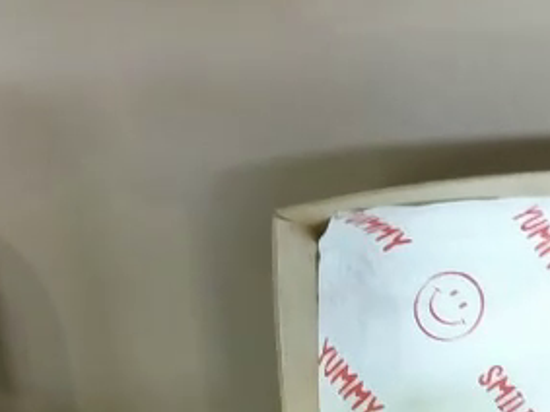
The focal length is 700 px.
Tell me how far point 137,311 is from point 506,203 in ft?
0.302

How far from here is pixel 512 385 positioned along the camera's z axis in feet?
0.555

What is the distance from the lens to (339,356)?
16.8 cm

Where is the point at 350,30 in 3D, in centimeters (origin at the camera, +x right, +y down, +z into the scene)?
(1.7, -4.2, 16.2)

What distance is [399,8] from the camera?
16.2cm

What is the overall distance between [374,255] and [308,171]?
2.5 centimetres

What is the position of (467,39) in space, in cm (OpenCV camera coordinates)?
(4.5, -4.1, 16.3)

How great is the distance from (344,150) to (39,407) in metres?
0.101

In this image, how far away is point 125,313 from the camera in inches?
6.65

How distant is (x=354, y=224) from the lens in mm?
161

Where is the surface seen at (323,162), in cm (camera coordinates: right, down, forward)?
(1.1, -1.0, 16.6)

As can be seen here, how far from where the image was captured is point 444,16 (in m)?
0.162

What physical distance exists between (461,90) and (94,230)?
9.4 cm

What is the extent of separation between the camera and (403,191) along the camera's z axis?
0.486 feet

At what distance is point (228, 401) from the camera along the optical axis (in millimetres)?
173

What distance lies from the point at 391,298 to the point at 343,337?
1.5cm

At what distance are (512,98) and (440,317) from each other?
0.057 m

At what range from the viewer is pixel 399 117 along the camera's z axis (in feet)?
0.542
